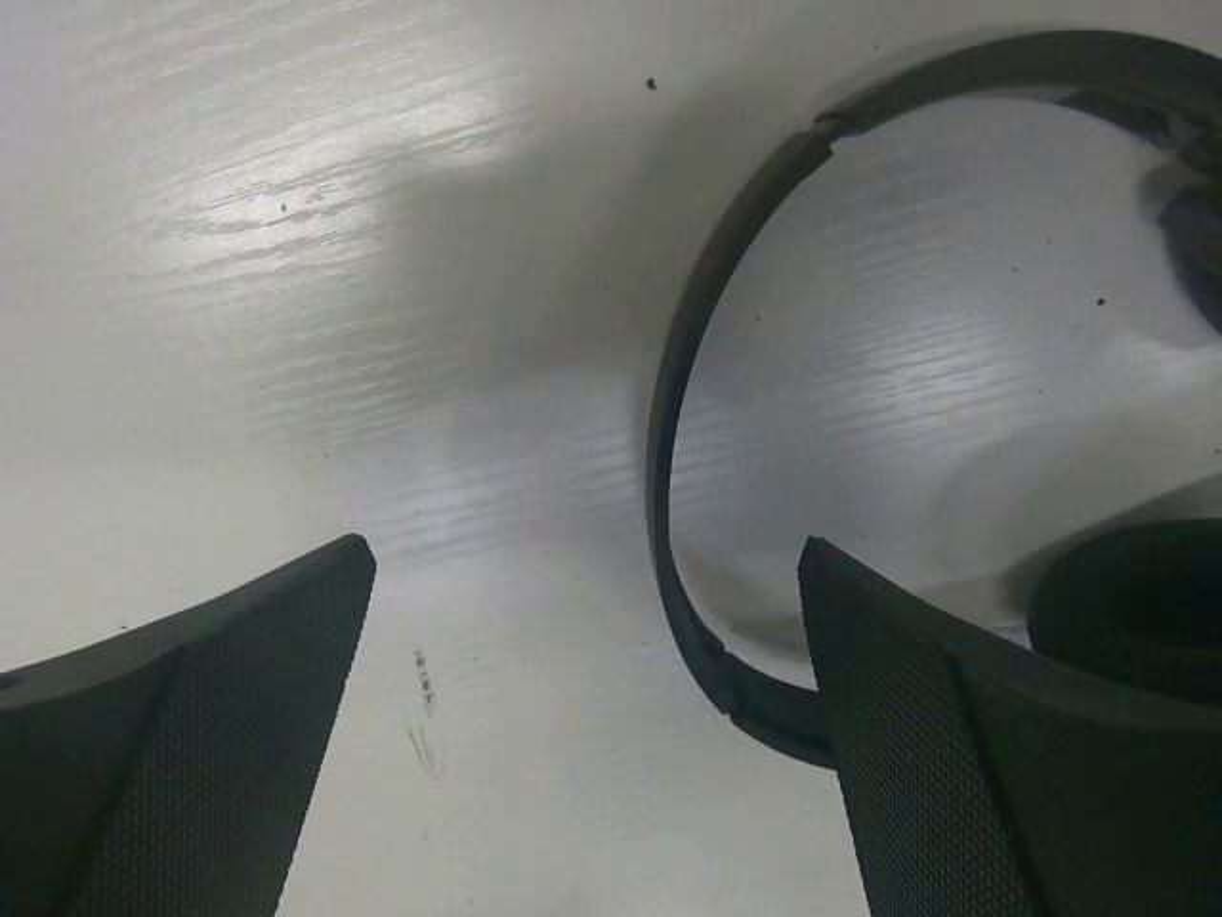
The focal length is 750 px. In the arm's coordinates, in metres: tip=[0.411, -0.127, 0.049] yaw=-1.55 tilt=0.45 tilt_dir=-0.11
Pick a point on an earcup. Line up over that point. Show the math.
Earcup: pixel (1127, 610)
Going straight down, the gripper lands at: (577, 469)
Offset right in the image ≈ 0.140 m
Offset up in the image ≈ -0.035 m
Image right, in the arm's axes = (cos(yaw), sin(yaw)) = (cos(-1.55), sin(-1.55)) = (0.021, -1.000)
Image up, in the arm's axes = (-sin(yaw), cos(yaw)) = (1.000, 0.021)
Move = offset right × image right + offset up × image up = 0.140 × (0.021, -1.000) + (-0.035) × (1.000, 0.021) = (-0.032, -0.141) m
New position = tip + move = (0.411, -0.127) + (-0.032, -0.141) = (0.379, -0.268) m
Length of the move = √((-0.032)² + (-0.141)²) = 0.145 m
Lined up to begin with (within 0.02 m)? 0.145 ≥ 0.02, so no
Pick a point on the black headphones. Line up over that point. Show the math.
Black headphones: pixel (1156, 86)
Going straight down, the gripper lands at: (577, 469)
Offset right in the image ≈ 0.114 m
Offset up in the image ≈ 0.085 m
Image right, in the arm's axes = (cos(yaw), sin(yaw)) = (cos(-1.55), sin(-1.55)) = (0.021, -1.000)
Image up, in the arm's axes = (-sin(yaw), cos(yaw)) = (1.000, 0.021)
Move = offset right × image right + offset up × image up = 0.114 × (0.021, -1.000) + 0.085 × (1.000, 0.021) = (0.087, -0.112) m
New position = tip + move = (0.411, -0.127) + (0.087, -0.112) = (0.498, -0.239) m
Length of the move = √(0.087² + (-0.112)²) = 0.142 m
Lined up to begin with (within 0.02 m)? 0.142 ≥ 0.02, so no
